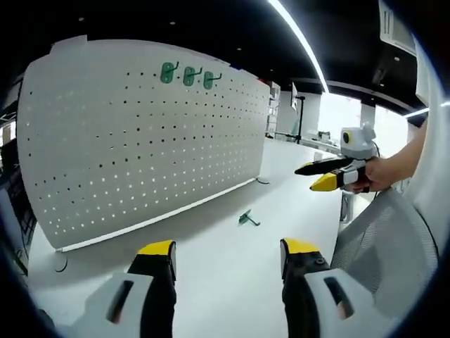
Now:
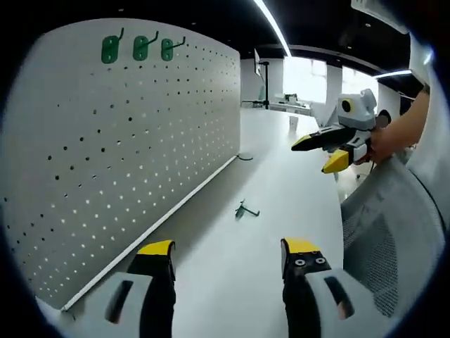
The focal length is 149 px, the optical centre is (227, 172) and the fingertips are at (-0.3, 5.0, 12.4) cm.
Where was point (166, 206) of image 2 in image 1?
[178, 204]
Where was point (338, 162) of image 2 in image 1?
[325, 182]
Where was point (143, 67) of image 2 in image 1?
[189, 91]
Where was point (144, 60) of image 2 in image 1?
[190, 86]
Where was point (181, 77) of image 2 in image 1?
[216, 103]
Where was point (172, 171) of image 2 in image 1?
[189, 176]
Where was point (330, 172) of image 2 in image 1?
[317, 190]
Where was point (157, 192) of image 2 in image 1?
[172, 189]
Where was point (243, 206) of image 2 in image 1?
[248, 216]
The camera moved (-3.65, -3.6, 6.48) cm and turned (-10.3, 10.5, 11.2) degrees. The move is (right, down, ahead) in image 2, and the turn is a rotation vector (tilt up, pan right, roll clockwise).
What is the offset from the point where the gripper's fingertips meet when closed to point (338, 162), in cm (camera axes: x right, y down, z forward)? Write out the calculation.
In image 1: (325, 182)
Lens distortion: too large to triangulate
Depth ~ 16.6 cm
Right of the camera ~ 15.6 cm
Down from the camera ~ -1.4 cm
Offset = (right, down, depth) - fingertips = (15.6, -1.4, 16.6) - (-0.3, 5.0, 12.4) = (15.9, -6.4, 4.2) cm
Between the fingers? no
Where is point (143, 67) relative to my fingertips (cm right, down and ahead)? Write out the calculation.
In image 1: (189, 91)
Lens distortion: too large to triangulate
Depth ~ 15.1 cm
Right of the camera ~ -12.2 cm
Down from the camera ~ -15.3 cm
Offset = (right, down, depth) - fingertips = (-12.2, -15.3, 15.1) - (-0.3, 5.0, 12.4) = (-11.9, -20.3, 2.7) cm
Between the fingers? no
